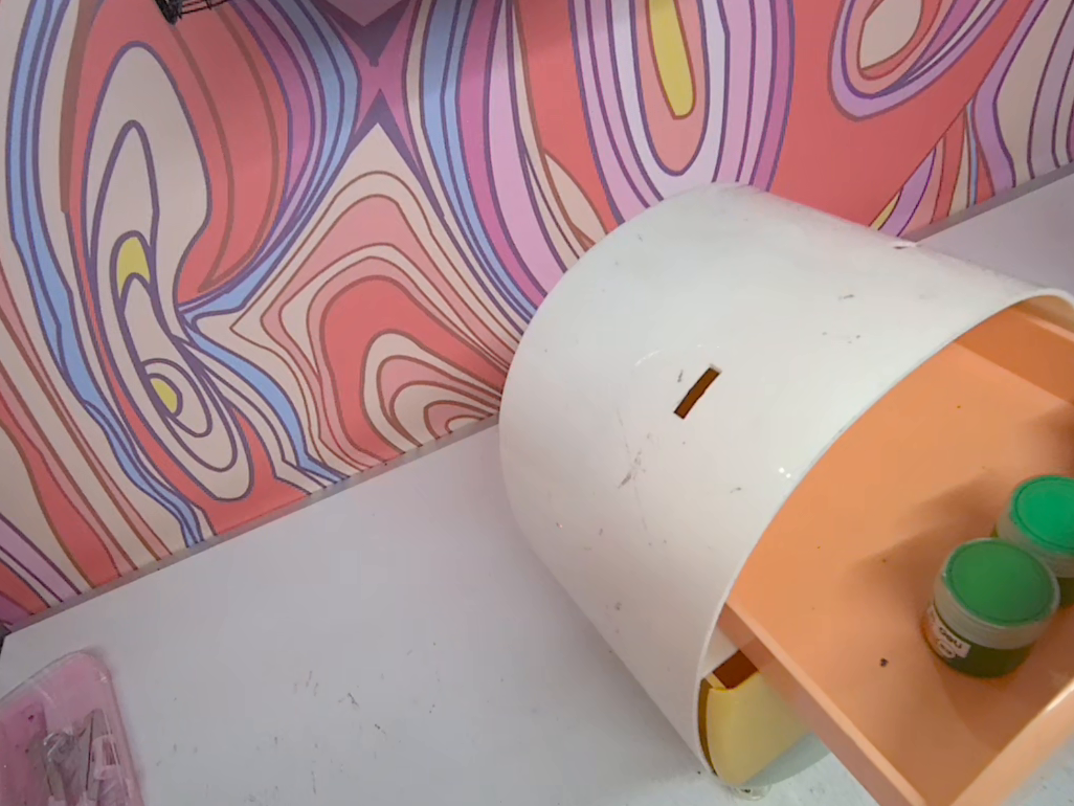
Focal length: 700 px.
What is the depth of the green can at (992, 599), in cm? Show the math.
Real span ~ 4.4 cm
Edges: (953, 668), (1022, 549)
Span in the image = sqrt((1022 - 953)**2 + (668 - 549)**2) = 138 px
Distance = focal length * real span / span in the image = 700 * 4.4 / 138 = 22.3 cm
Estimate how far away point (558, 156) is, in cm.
57.5
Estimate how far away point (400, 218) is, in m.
0.565
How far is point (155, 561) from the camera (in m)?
0.675
